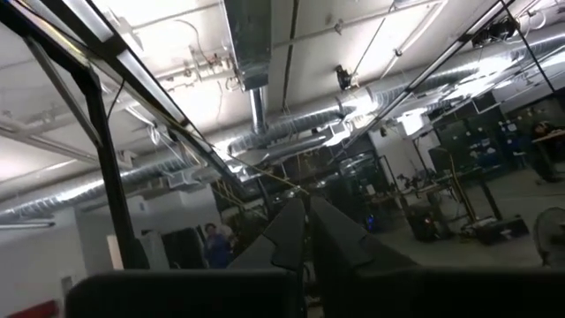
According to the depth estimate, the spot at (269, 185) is 522 cm from the camera.
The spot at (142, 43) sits 239 cm from the camera.
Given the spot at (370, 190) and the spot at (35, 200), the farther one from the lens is the spot at (370, 190).
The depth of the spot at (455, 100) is 524 cm.
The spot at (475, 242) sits 402 cm from the camera.
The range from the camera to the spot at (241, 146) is 478 cm.
